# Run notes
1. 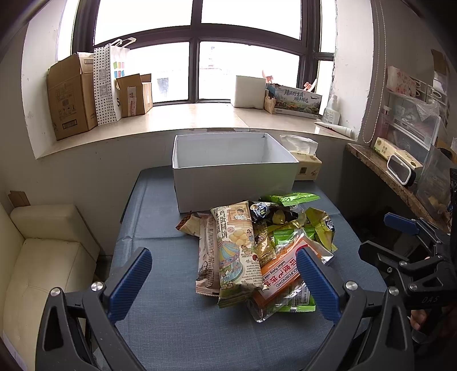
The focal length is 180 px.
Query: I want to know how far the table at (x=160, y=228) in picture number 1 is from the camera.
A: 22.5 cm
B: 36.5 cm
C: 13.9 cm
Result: B: 36.5 cm
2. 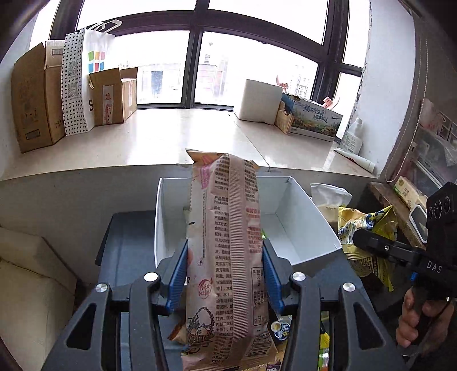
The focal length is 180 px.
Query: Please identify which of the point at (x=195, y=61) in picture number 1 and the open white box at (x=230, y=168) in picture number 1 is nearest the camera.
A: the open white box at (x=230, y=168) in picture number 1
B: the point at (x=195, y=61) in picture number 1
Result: A: the open white box at (x=230, y=168) in picture number 1
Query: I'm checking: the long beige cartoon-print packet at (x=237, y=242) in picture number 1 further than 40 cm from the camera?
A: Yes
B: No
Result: B: No
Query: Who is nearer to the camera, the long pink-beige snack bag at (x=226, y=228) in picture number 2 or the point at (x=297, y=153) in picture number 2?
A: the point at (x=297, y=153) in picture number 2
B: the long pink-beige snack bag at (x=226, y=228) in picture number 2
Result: B: the long pink-beige snack bag at (x=226, y=228) in picture number 2
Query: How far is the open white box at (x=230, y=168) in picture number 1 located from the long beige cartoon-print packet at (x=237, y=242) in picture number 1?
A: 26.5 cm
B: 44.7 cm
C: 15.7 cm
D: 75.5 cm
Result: C: 15.7 cm
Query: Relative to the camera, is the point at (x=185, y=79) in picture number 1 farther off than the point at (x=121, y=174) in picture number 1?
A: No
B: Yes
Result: B: Yes
